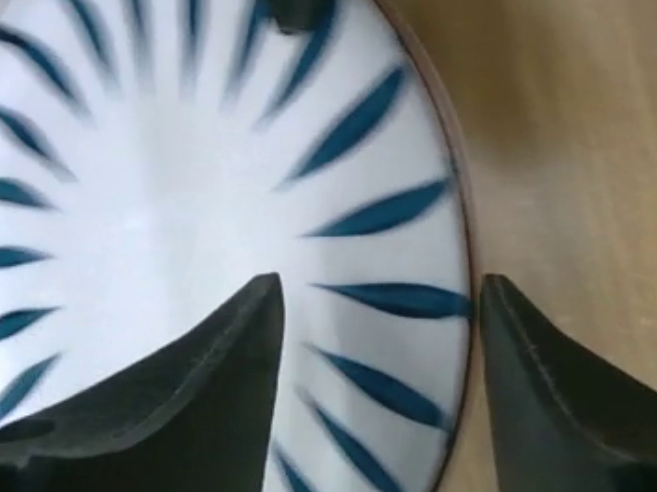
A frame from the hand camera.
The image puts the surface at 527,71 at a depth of 25 cm.
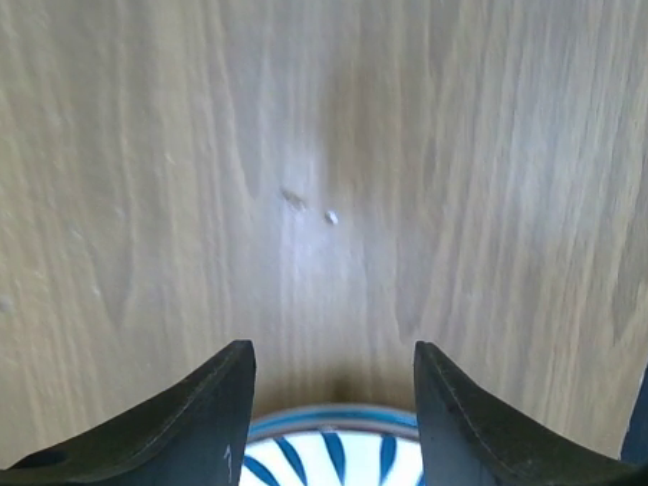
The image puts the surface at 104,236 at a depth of 26 cm.
